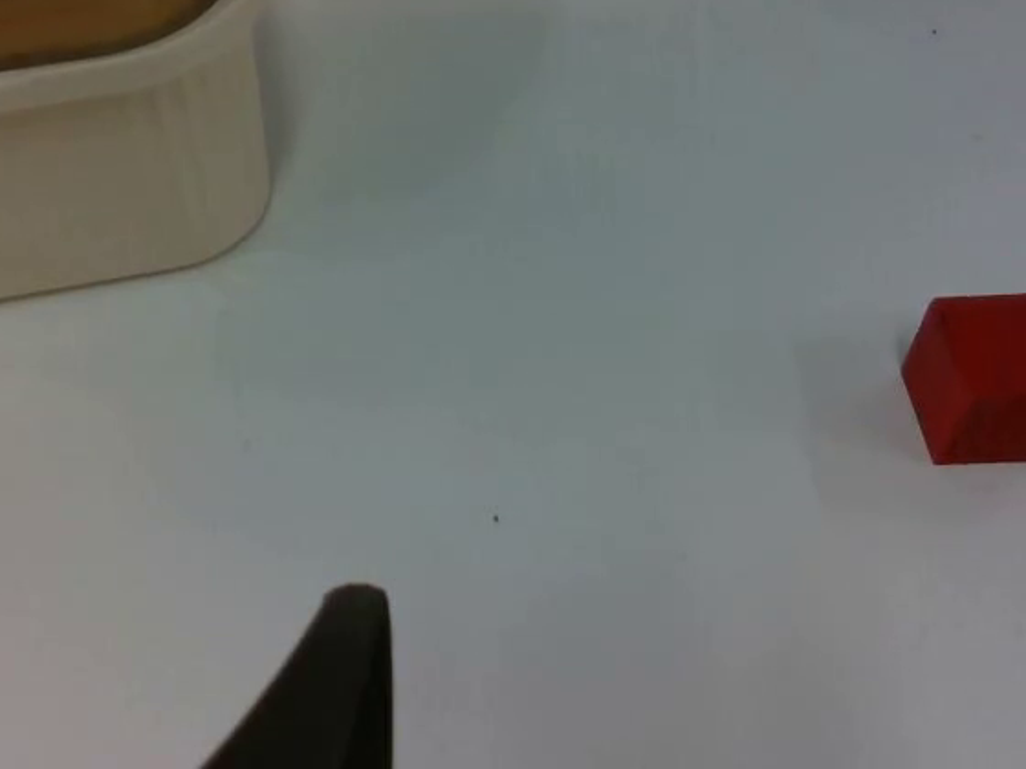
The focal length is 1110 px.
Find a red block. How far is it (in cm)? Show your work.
Location: (971, 378)
Endpoints: (963, 297), (963, 464)
Apparent size = 464 - 297 = 167 px
Real size ≈ 6.7 cm
Distance = focal length × real size / apparent size = 1110 × 6.7 / 167 = 44.5 cm
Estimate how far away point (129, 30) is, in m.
0.440
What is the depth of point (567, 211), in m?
0.567
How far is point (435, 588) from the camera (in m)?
0.431
